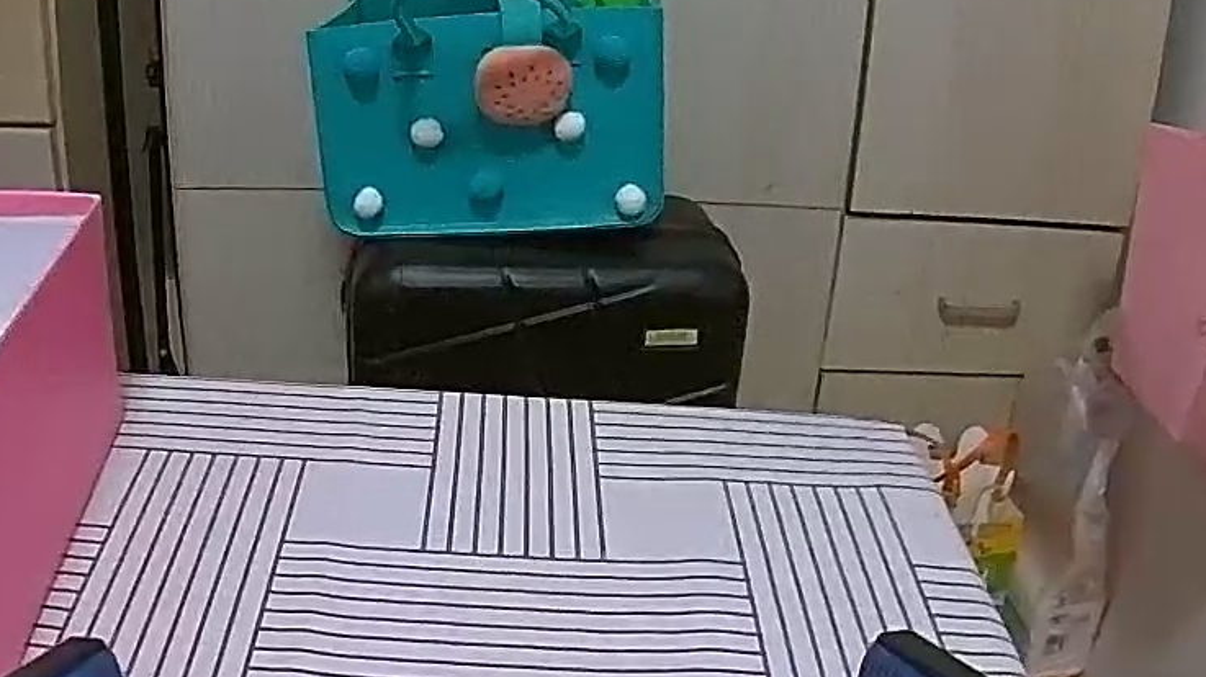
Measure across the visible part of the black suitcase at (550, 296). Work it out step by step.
Real size ~ 35.8 cm
Edge pixels: (342, 288), (749, 304)
Size in the image = sqrt((749 - 342)**2 + (304 - 288)**2) = 407 px
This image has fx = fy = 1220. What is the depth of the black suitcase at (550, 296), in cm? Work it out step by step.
Depth = focal length * real size / size in the image = 1220 * 35.8 / 407 = 107.3 cm
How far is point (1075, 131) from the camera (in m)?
1.191
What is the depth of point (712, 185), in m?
1.234
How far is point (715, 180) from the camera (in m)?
1.231
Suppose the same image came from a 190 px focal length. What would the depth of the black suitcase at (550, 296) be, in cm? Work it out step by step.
Depth = focal length * real size / size in the image = 190 * 35.8 / 407 = 16.7 cm
